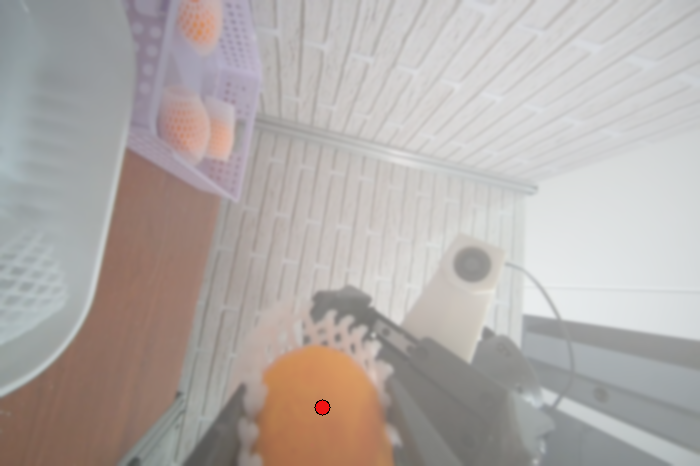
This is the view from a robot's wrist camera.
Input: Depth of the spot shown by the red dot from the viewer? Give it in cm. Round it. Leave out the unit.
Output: 7
